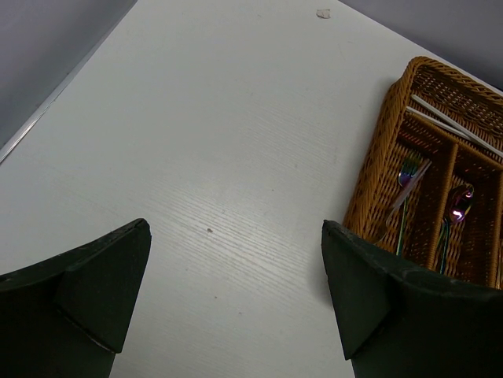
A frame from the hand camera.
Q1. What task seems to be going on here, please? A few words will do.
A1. Possibly sorting or picking up cutlery

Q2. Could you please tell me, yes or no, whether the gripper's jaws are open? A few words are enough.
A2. Yes, they are open.

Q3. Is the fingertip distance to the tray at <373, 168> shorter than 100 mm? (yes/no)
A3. no

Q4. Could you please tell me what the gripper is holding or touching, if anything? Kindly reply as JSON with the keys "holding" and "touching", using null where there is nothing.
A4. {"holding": null, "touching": null}

